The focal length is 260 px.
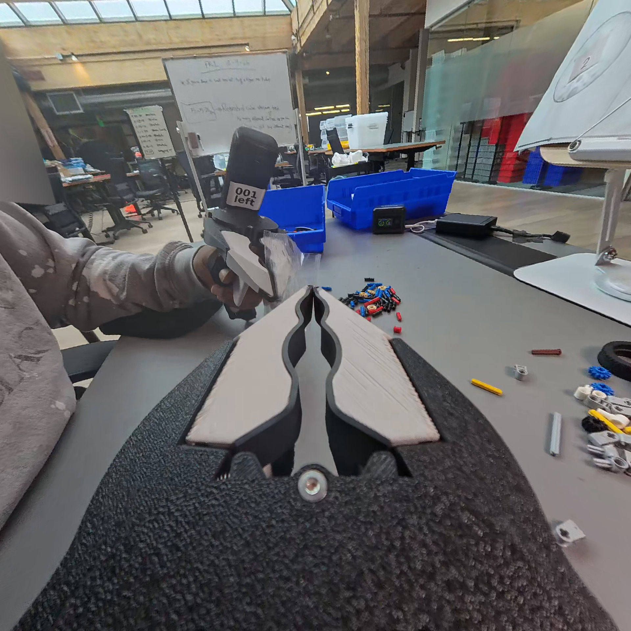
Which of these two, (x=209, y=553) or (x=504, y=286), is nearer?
(x=209, y=553)

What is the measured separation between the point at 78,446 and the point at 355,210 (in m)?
0.649

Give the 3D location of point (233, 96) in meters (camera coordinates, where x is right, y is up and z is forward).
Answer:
(-0.631, 1.694, 2.045)

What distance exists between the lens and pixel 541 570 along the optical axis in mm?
45

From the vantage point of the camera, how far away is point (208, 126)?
209.2 cm

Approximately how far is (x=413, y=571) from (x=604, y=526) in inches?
7.92

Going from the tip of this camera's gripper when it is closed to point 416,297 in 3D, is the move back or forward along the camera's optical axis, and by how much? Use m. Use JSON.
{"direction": "forward", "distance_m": 0.230}

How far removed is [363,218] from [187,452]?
2.289ft

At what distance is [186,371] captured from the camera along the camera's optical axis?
301 millimetres

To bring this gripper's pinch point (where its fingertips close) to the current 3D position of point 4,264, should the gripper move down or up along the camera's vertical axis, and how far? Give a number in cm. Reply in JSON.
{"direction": "up", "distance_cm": 3.9}

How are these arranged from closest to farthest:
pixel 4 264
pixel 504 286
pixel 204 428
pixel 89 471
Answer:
pixel 204 428 < pixel 89 471 < pixel 4 264 < pixel 504 286

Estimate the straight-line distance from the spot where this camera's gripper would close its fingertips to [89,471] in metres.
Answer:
0.238

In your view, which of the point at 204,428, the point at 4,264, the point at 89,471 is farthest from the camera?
the point at 4,264

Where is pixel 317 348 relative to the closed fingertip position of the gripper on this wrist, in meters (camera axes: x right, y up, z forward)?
(0.002, -0.053, 0.158)

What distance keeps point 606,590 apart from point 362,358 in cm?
18.1

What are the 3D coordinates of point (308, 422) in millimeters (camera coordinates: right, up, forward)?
(-6, -92, 229)

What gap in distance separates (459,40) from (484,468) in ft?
21.786

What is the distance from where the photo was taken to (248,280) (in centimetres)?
22.3

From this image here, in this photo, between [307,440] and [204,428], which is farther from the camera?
[307,440]

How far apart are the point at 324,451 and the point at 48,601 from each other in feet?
0.598

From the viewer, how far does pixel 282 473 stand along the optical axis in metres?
0.193

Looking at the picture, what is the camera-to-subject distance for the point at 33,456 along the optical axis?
0.217 meters

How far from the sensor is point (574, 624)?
39 millimetres

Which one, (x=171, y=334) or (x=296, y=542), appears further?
(x=171, y=334)

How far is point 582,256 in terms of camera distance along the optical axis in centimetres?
42.1

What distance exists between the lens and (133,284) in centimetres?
37.1

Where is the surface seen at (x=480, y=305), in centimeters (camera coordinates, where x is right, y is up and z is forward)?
(21.7, 1.4, 34.8)
